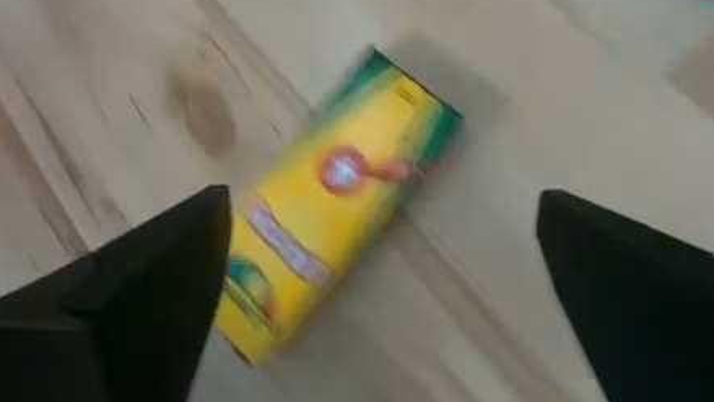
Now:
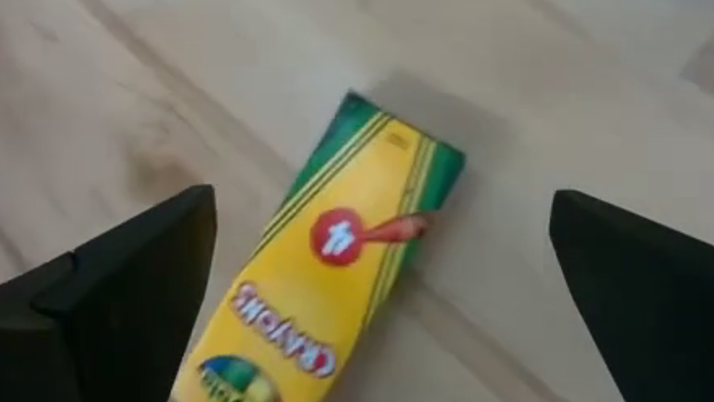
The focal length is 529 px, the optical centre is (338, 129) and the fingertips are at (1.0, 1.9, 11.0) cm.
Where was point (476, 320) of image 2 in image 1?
[448, 257]
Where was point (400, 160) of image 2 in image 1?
[403, 111]
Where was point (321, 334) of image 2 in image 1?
[317, 250]
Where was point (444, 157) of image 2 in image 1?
[443, 115]
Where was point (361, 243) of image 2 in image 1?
[361, 178]
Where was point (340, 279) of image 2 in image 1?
[339, 206]
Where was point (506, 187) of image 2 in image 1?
[494, 150]
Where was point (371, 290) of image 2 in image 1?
[365, 220]
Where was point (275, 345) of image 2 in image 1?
[278, 254]
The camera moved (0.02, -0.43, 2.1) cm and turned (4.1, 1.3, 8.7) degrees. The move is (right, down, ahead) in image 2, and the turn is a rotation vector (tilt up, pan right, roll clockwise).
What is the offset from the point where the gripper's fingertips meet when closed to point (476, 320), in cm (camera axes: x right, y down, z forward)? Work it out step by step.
Same point in image 1: (448, 257)
Lens distortion: small
Corrected for the turn = (448, 257) rotated by (-4.1, -1.3, -8.7) degrees = (459, 279)
Shift in y = 279 − 320 = -41 px
Pixels from centre = 279 − 129 = 150 px
Depth = (focal length × move down − pixels from centre × move ahead) / shift = (529 × (-0.43) − 150 × 2.1) / (-41) = (-227.47 − 315) / (-41) = -542.47 / (-41) = 13.2 cm
Right of the camera = (x − centre x) × depth / focal length = (476 − 338) × 13.2 / 529 = 3.4 cm
Down from the camera = (y − centre y) × depth / focal length = (320 − 129) × 13.2 / 529 = 4.8 cm
From the fingertips = (right, down, depth) − fingertips = (3.4, 4.8, 13.2) − (1.0, 1.9, 11.0) = (2.4, 2.9, 2.2) cm
Between the fingers? no
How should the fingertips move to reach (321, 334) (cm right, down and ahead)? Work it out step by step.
Same point in image 1: (317, 250)
Lens distortion: small
Corrected for the turn = (317, 250) rotated by (-4.1, -1.3, -8.7) degrees = (326, 293)
Shift in y = 293 − 334 = -41 px
Pixels from centre = 293 − 129 = 164 px
Depth = (focal length × move down − pixels from centre × move ahead) / shift = (529 × (-0.43) − 164 × 2.1) / (-41) = (-227.47 − 344.4) / (-41) = -571.87 / (-41) = 13.9 cm
Right of the camera = (x − centre x) × depth / focal length = (321 − 338) × 13.9 / 529 = -0.4 cm
Down from the camera = (y − centre y) × depth / focal length = (334 − 129) × 13.9 / 529 = 5.4 cm
From the fingertips = (right, down, depth) − fingertips = (-0.4, 5.4, 13.9) − (1.0, 1.9, 11.0) = (-1.4, 3.5, 2.9) cm
Between the fingers? no
